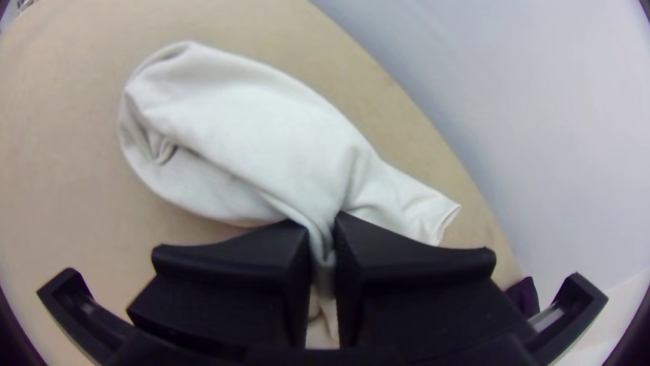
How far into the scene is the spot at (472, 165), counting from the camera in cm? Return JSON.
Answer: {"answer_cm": 35.0}
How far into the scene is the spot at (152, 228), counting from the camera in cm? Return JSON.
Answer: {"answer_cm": 11.9}
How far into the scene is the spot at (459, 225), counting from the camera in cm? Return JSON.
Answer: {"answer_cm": 26.2}
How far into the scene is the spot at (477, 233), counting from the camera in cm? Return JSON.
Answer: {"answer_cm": 27.6}
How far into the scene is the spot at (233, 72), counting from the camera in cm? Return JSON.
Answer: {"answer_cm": 11.8}
